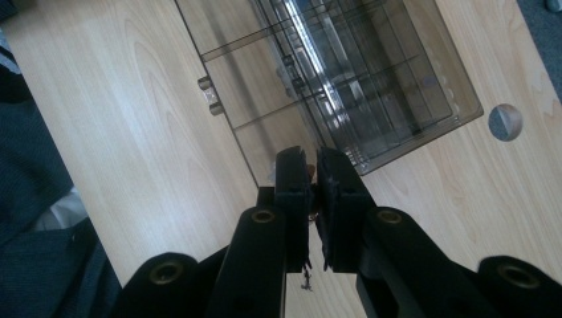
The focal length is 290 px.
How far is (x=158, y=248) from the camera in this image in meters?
0.33

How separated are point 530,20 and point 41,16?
5.000ft

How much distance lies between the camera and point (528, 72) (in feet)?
1.25

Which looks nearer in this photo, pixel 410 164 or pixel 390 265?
pixel 390 265

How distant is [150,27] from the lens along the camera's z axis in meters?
0.33

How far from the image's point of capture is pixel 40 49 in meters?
0.32

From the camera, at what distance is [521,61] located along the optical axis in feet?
1.25

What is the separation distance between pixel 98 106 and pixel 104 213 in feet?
0.40

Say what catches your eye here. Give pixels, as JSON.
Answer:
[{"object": "smoky clear compartment box", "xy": [371, 73]}]

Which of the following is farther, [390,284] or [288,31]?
[288,31]

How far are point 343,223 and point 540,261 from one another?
0.46m

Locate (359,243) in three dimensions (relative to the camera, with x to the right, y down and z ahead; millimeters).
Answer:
(22, 23, 80)

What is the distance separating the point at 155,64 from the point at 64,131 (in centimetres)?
12.5

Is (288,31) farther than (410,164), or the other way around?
(410,164)

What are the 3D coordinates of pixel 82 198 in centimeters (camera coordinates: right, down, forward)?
(-21.9, 4.4, 31.7)

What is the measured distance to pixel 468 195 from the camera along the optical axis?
0.37 m

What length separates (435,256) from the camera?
0.06 metres

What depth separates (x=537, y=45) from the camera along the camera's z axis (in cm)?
110.7
